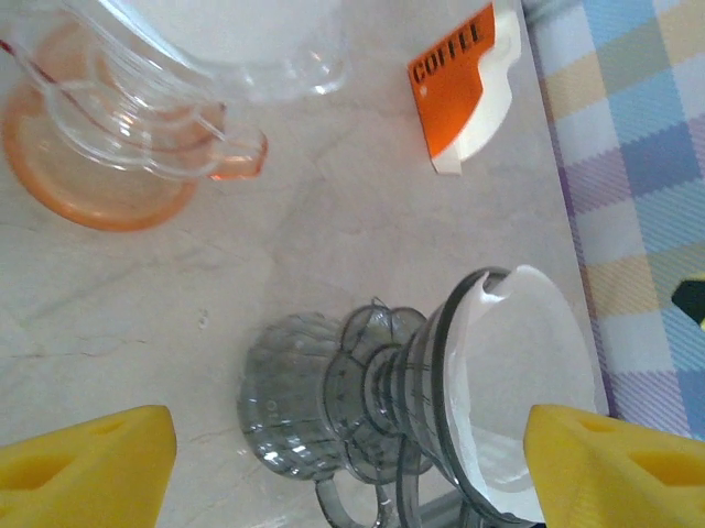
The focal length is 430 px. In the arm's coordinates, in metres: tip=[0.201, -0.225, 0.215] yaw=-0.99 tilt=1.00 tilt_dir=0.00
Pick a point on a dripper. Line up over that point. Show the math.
Dripper: pixel (320, 400)
Where the gripper would land: (112, 418)
Offset right in the image ≈ 0.070 m
Offset up in the image ≈ 0.008 m
Image right, in the arm's axes = (cos(yaw), sin(yaw)) = (cos(-0.99), sin(-0.99)) = (0.549, -0.836)
Image up, in the arm's axes = (-sin(yaw), cos(yaw)) = (0.836, 0.549)
Move = offset right × image right + offset up × image up = 0.070 × (0.549, -0.836) + 0.008 × (0.836, 0.549) = (0.045, -0.054) m
Target = tip + move = (0.201, -0.225) + (0.045, -0.054) = (0.246, -0.279) m
Distance to move = √(0.045² + (-0.054)²) = 0.070 m
Lined up before the move (within 0.02 m)? 0.070 ≥ 0.02, so no
